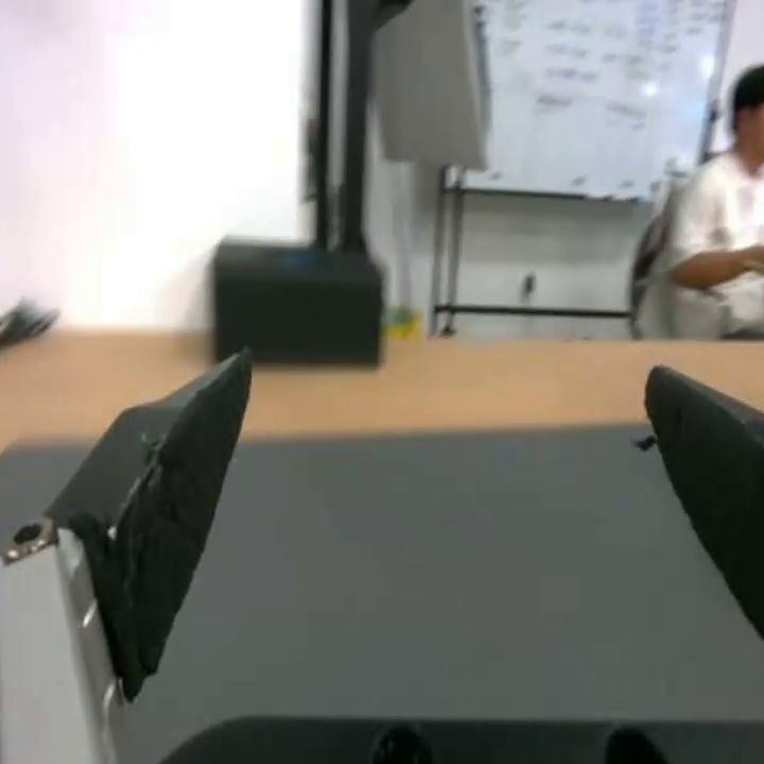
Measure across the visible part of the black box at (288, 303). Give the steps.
Actual size ≈ 19.4 cm
Edges: (213, 299), (382, 309)
Size in pixels = √((382 - 213)² + (309 - 299)²) = 169 px
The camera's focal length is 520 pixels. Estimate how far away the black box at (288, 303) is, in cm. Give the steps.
Distance = focal length × actual size / size in pixels = 520 × 19.4 / 169 = 59.7 cm
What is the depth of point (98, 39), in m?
0.598
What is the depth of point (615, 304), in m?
3.418
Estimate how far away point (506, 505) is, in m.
0.413
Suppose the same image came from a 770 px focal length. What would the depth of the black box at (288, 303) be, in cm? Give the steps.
Distance = focal length × actual size / size in pixels = 770 × 19.4 / 169 = 88.4 cm
